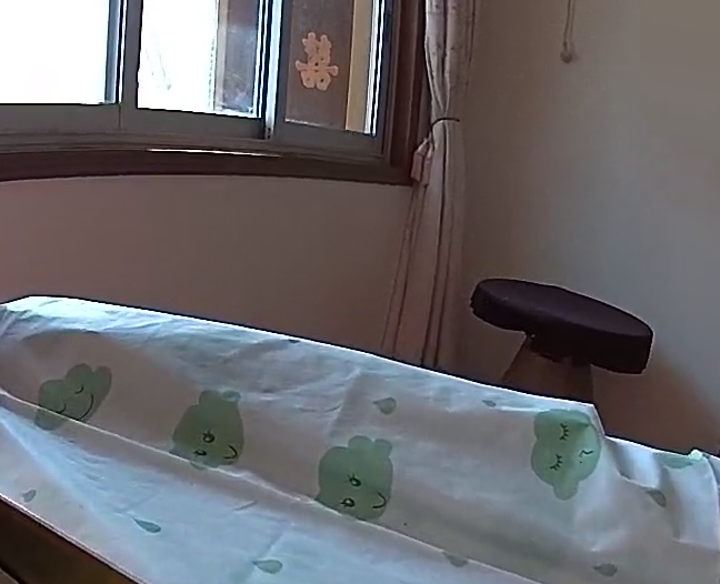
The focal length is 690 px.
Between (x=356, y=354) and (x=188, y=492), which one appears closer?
(x=188, y=492)

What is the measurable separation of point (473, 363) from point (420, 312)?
0.29 metres

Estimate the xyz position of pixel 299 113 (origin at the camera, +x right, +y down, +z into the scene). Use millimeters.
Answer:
(-162, -558, 2088)

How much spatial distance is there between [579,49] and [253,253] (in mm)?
1497

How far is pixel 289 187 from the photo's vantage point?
6.302 ft

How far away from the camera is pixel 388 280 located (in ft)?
8.06

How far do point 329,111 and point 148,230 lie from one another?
3.031 ft

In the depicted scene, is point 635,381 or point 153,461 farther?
point 635,381

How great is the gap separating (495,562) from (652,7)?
245.7 centimetres

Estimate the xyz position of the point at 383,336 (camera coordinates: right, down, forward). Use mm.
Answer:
(87, 161, 2504)

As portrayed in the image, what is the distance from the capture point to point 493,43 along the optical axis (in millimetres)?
2502

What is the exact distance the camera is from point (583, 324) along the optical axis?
6.297ft

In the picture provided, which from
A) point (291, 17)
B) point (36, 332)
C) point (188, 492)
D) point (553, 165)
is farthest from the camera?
point (553, 165)

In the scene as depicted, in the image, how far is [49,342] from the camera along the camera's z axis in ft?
1.42

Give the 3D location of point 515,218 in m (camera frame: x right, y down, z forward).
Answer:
(0.593, -0.294, 2.545)

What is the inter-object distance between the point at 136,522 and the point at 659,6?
8.386 ft

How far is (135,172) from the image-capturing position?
1.46 meters

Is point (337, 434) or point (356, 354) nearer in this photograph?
point (337, 434)

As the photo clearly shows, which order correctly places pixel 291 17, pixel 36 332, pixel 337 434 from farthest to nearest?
1. pixel 291 17
2. pixel 36 332
3. pixel 337 434

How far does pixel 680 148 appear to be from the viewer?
221.8cm

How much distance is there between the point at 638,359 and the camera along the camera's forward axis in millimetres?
1953

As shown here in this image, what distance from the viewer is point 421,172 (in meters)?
2.39

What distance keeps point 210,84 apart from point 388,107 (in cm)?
76.9
